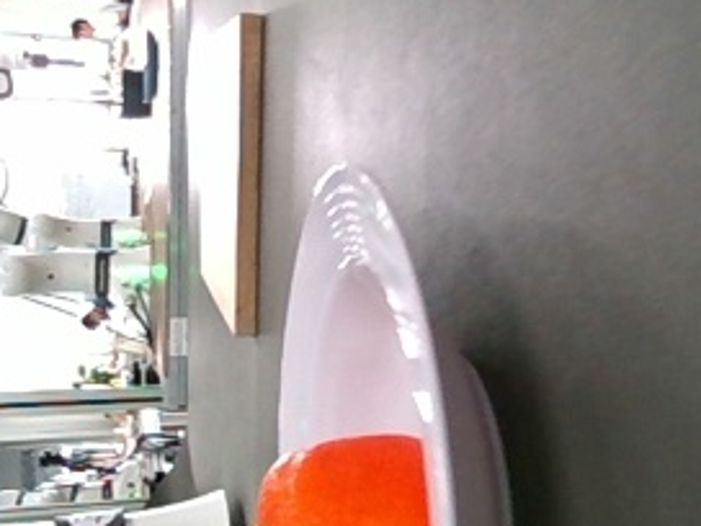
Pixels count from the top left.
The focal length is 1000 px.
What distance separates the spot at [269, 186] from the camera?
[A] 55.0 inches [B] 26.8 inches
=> [B]
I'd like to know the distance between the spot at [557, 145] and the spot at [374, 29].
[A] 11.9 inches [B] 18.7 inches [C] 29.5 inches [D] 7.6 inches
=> [D]
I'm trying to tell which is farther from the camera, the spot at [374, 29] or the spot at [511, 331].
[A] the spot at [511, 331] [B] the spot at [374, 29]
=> [B]
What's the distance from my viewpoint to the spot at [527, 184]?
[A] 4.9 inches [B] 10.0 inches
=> [B]
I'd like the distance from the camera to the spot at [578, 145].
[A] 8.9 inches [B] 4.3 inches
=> [A]
